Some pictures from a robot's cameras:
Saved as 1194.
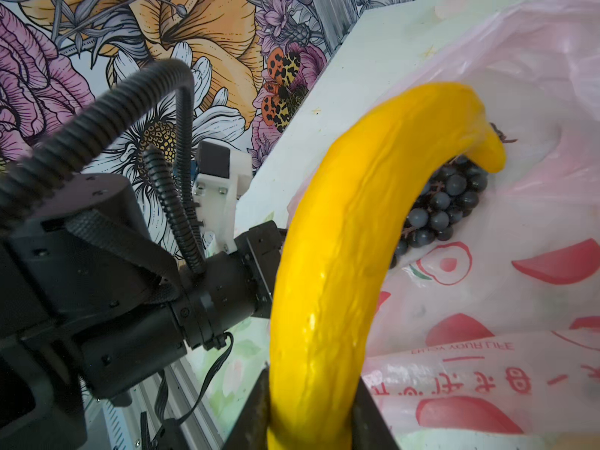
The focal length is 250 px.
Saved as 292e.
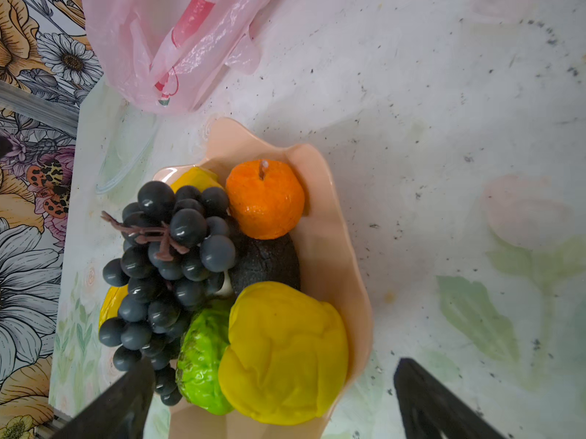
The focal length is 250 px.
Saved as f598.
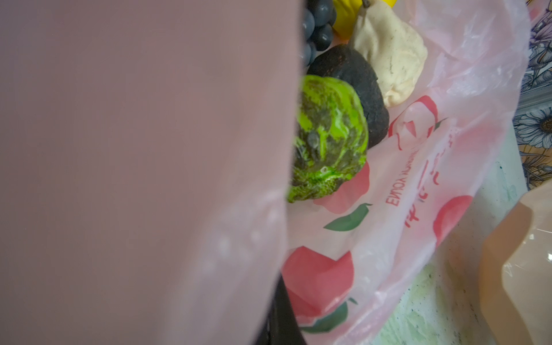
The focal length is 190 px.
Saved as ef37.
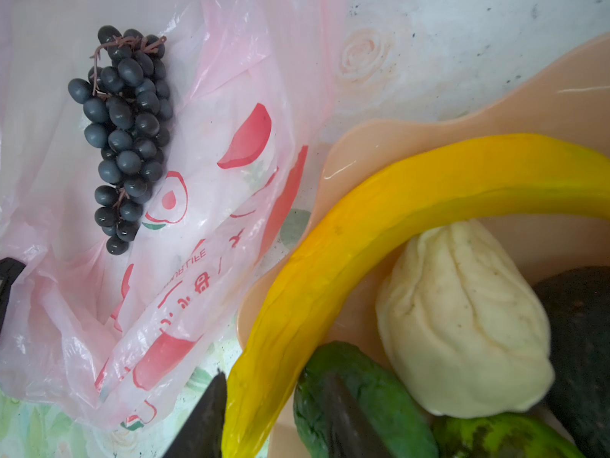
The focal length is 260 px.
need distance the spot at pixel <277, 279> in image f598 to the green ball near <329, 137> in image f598 I'd say 6.9 centimeters.
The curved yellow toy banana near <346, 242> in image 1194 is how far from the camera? Somewhere near 6.1 centimeters.
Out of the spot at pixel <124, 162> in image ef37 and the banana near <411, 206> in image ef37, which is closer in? The banana near <411, 206> in image ef37 is the nearer one.
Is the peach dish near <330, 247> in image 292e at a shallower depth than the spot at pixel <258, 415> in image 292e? no
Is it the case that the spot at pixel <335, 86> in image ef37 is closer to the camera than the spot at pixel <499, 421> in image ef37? no
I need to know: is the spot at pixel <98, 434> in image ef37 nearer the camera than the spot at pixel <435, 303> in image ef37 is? no
